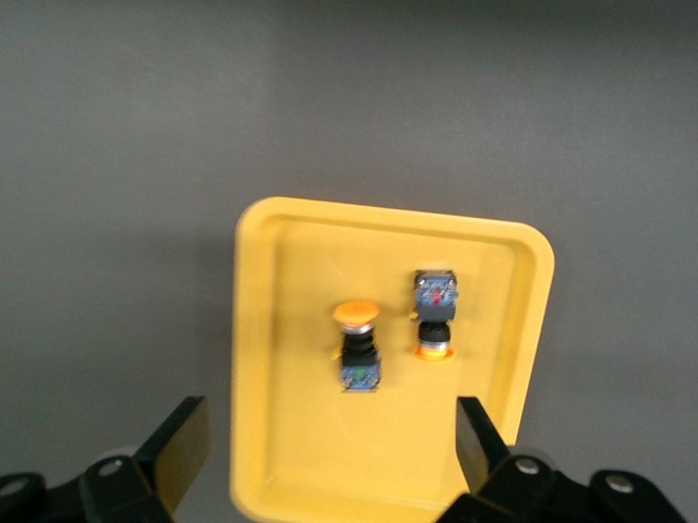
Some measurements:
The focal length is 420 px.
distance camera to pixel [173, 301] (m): 0.416
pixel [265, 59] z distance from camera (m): 0.357
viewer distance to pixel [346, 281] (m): 0.393
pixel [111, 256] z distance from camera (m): 0.411
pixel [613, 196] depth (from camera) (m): 0.357
